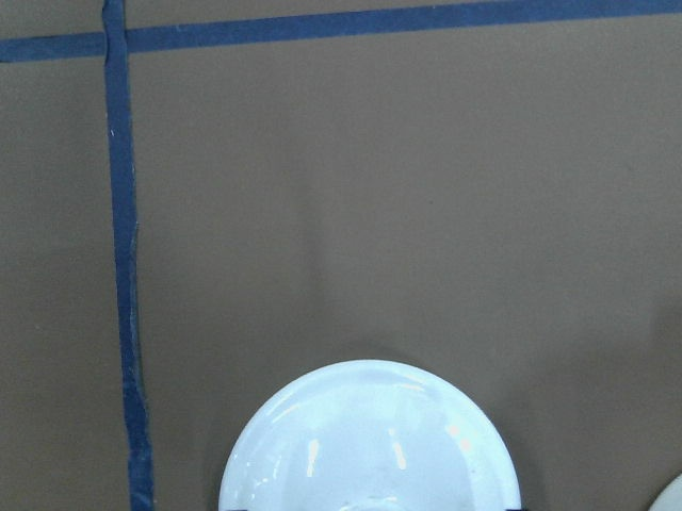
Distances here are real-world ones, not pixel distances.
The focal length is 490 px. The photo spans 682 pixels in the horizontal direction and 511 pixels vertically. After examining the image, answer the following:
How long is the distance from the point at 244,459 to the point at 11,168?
0.15 m

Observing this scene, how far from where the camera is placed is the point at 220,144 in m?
0.20

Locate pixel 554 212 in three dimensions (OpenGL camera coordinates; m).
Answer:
(0.086, 0.018, -0.200)

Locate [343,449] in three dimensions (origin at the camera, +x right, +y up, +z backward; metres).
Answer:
(0.001, -0.075, -0.193)

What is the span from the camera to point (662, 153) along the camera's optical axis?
7.88 inches

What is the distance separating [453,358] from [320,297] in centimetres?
5.9

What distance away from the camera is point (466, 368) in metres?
0.20

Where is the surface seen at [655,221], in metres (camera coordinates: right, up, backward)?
(0.127, 0.014, -0.199)

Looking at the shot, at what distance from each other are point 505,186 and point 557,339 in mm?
65

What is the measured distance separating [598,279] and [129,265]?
188 millimetres

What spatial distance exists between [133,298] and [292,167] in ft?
0.27

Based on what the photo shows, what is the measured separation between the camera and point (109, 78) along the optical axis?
200 mm

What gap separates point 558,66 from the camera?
201 mm

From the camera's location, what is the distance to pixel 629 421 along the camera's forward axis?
0.20 meters

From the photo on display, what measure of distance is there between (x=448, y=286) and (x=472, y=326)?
0.02m

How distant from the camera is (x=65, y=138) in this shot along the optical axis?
0.20m

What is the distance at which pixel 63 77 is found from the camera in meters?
0.20

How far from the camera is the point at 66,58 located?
20.0 centimetres
